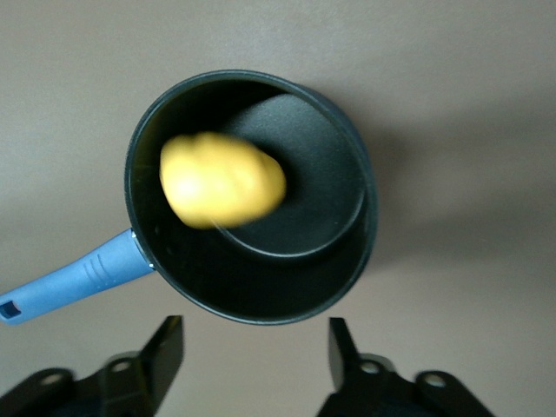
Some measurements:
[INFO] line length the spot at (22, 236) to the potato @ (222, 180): 33.5 centimetres
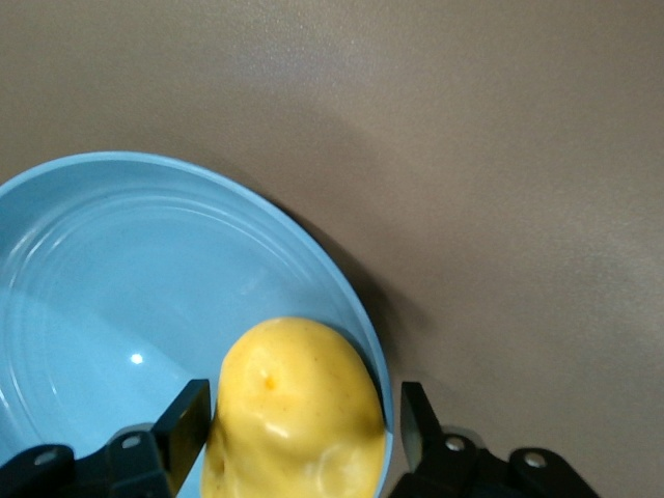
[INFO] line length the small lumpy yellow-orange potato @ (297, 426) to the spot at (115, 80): 15.3 centimetres
